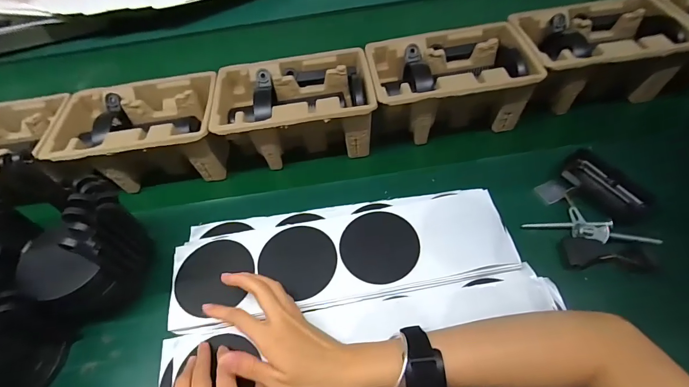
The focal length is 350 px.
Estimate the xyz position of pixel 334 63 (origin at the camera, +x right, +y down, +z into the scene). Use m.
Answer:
(-0.015, -0.200, 0.544)

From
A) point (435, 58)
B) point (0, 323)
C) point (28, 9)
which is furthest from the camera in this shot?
point (28, 9)

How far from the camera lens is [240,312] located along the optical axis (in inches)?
13.80

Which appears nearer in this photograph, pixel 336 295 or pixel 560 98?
pixel 336 295

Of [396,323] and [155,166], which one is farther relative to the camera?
[155,166]

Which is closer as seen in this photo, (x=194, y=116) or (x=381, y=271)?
(x=381, y=271)

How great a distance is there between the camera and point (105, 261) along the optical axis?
14.94 inches

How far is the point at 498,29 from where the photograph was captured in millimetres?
539

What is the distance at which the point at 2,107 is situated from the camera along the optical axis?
0.550m

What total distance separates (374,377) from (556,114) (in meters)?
0.488

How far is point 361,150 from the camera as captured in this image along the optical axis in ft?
1.780

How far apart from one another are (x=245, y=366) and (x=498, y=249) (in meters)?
0.299

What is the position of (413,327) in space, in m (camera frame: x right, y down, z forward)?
(0.069, 0.135, 0.358)

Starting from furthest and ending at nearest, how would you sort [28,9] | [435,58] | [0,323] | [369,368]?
[28,9]
[435,58]
[0,323]
[369,368]

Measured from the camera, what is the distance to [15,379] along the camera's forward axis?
0.372 metres

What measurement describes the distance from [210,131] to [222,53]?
0.729 m

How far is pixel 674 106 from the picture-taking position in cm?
61.3

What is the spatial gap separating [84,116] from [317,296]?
1.517 ft

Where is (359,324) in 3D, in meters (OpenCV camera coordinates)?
(0.016, 0.143, 0.387)

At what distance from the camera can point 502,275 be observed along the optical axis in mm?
402

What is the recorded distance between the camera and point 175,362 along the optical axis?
382 millimetres

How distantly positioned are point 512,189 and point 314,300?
0.323 m
